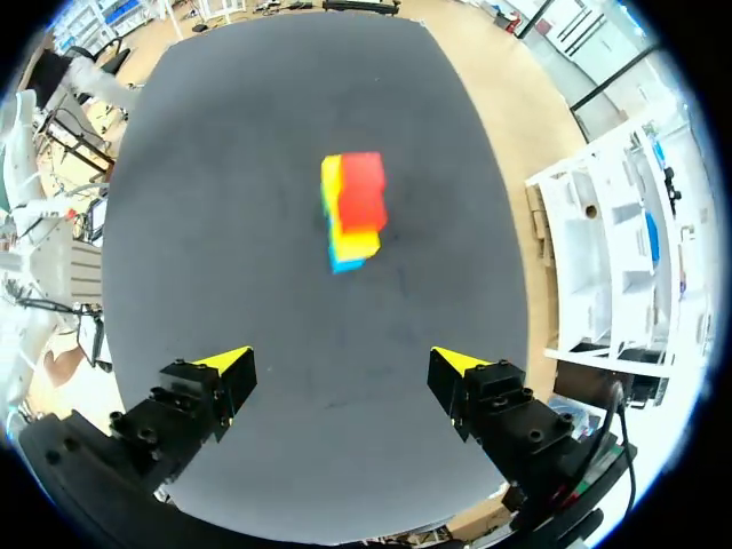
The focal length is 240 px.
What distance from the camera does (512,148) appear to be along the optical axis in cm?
120.0

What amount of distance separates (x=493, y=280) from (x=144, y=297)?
1.610 ft

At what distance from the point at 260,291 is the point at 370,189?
0.567 feet

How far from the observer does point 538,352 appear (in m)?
1.067

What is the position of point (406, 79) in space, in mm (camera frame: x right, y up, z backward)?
(97, 330, -323)

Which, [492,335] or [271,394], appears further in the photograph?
[492,335]

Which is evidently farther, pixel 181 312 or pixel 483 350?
pixel 483 350

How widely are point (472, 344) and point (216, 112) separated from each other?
51.4cm

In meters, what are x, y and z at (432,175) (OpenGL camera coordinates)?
(0.113, 0.126, -0.305)

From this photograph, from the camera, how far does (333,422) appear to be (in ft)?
0.841

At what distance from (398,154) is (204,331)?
34.2 centimetres

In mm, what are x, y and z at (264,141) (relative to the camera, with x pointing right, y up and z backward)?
(-118, 172, -284)

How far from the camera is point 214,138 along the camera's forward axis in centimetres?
27.6

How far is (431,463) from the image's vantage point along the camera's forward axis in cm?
26.1

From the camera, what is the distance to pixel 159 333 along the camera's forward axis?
9.49 inches

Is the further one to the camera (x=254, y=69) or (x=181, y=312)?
(x=254, y=69)

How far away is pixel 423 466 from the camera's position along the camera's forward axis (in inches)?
10.22

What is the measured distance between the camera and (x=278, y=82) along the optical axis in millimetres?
297

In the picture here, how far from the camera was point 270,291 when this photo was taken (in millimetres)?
265

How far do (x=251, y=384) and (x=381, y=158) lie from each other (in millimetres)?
297

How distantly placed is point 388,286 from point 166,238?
0.300 metres
